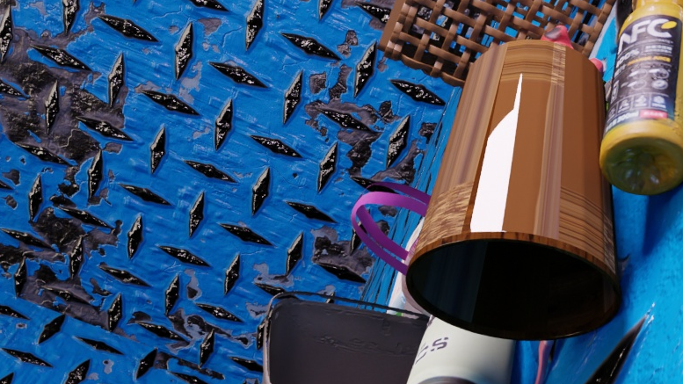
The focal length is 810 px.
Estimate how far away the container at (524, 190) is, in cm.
53.8
